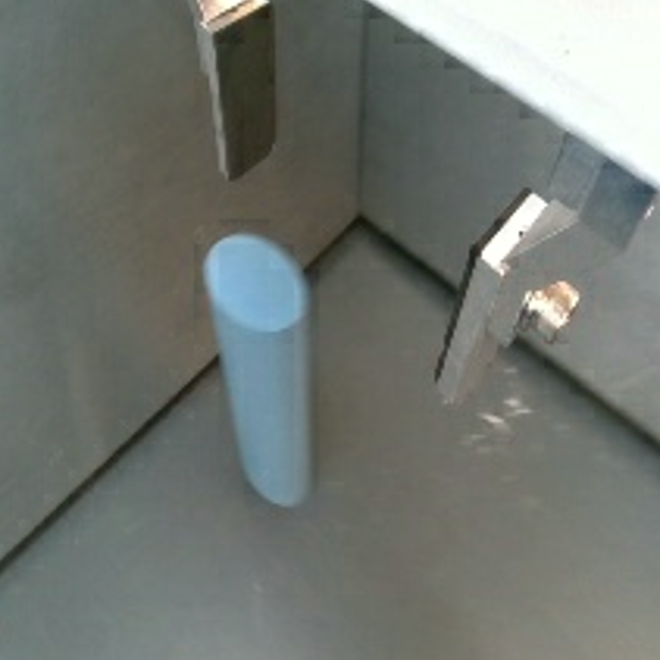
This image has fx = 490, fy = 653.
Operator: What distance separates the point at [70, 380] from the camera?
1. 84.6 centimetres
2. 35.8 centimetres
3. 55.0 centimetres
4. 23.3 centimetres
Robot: 4
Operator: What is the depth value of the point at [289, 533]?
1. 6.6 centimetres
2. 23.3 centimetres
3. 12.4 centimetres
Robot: 2
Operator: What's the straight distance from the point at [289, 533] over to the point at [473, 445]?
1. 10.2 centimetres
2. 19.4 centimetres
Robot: 1
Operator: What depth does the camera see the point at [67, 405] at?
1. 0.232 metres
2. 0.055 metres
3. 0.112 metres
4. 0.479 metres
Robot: 1
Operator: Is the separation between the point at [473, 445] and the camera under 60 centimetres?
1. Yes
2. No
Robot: 1
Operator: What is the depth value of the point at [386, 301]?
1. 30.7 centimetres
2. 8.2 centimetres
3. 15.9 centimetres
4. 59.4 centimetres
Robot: 1
